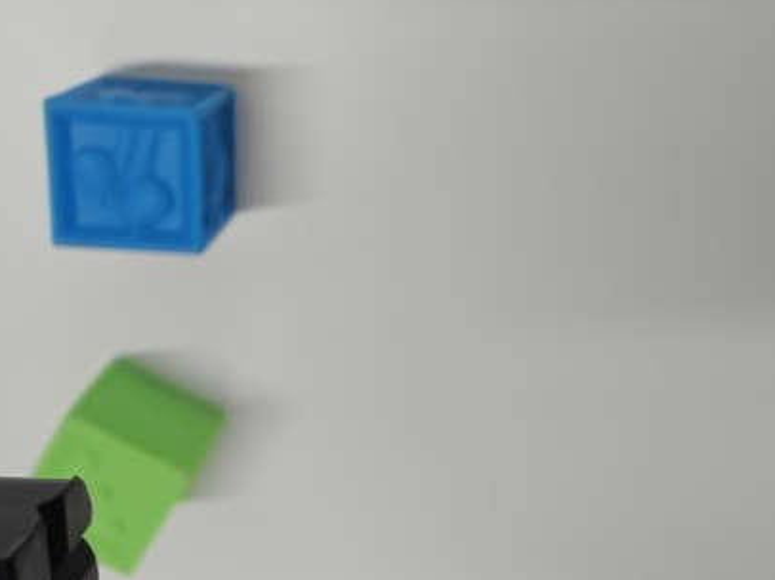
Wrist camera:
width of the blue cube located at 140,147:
6.7cm
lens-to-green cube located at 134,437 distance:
38.5cm
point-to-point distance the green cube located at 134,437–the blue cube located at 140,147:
11.9cm
